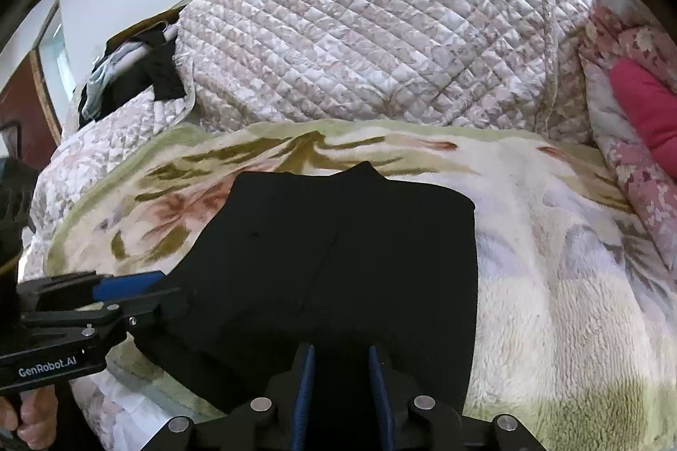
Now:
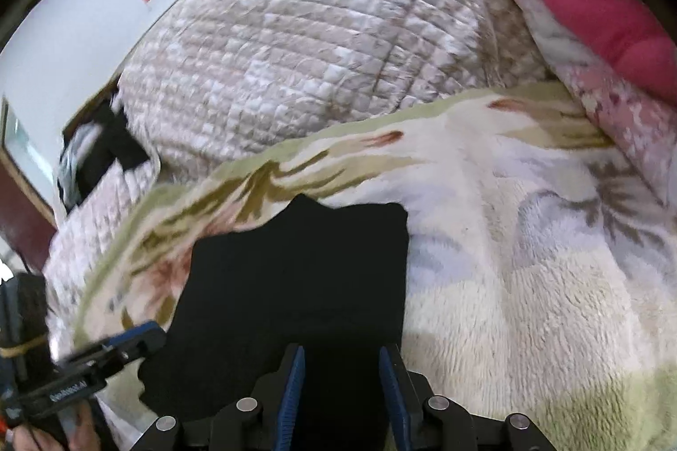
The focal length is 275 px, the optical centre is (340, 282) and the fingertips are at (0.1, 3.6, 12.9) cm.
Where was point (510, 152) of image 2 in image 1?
[559, 189]
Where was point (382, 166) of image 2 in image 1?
[442, 165]
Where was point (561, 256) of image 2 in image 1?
[601, 276]
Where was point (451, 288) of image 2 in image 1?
[512, 281]
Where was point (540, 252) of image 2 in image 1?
[584, 270]
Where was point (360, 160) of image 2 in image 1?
[420, 154]
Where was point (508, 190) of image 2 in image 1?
[558, 217]
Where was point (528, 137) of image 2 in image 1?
[571, 184]
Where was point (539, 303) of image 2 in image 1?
[582, 309]
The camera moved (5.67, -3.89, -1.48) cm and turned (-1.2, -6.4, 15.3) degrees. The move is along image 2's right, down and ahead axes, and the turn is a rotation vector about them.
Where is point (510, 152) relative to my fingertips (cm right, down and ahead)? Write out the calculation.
Match in image 1: (559, 189)
Lens distortion: too large to triangulate
Estimated depth ≈ 18.0 cm
Right of the camera ≈ 14.4 cm
Down from the camera ≈ -10.9 cm
Offset = (right, down, depth) - fingertips = (14.4, -10.9, 18.0) - (0.1, 3.6, 12.9) = (14.3, -14.5, 5.1) cm
Between the fingers? no
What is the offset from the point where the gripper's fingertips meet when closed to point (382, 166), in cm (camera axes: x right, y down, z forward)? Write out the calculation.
Match in image 1: (442, 165)
Lens distortion: too large to triangulate
Estimated depth ≈ 26.1 cm
Right of the camera ≈ 4.3 cm
Down from the camera ≈ -11.8 cm
Offset = (right, down, depth) - fingertips = (4.3, -11.8, 26.1) - (0.1, 3.6, 12.9) = (4.2, -15.4, 13.2) cm
Between the fingers? no
